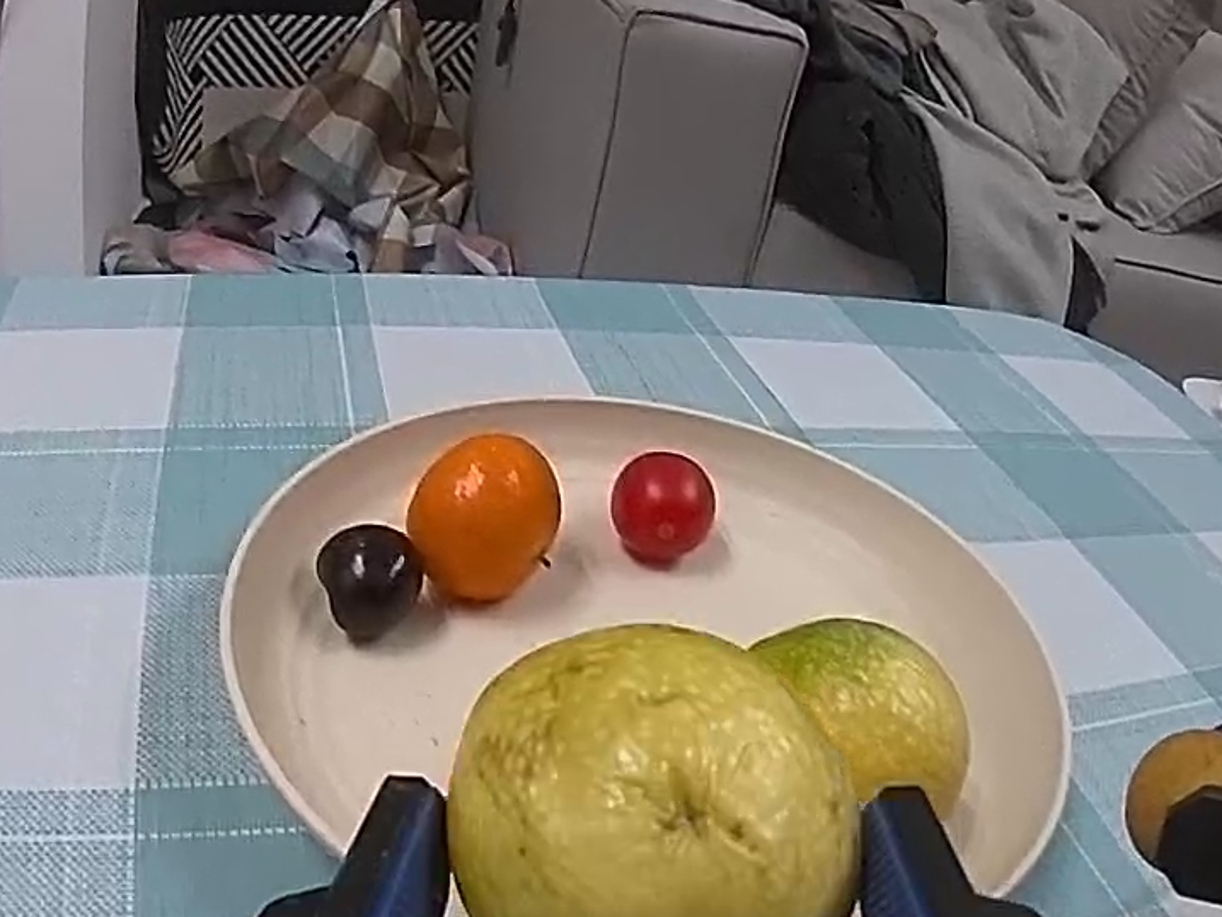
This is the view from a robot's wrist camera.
1. If you widened the canvas to add room next to the dark plum located at <370, 580> on the side away from the red tomato located at <662, 505>, which edge would you extend, right or left?
left
2. Is the strip of image to the left of the dark plum located at <370, 580> wider than the strip to its right?
no
3. If a portrait-mode effect kept the foreground crisp and blurred the background, which of the red tomato located at <662, 505> or the big yellow-green fruit located at <648, 897> would end up blurrier?
the red tomato
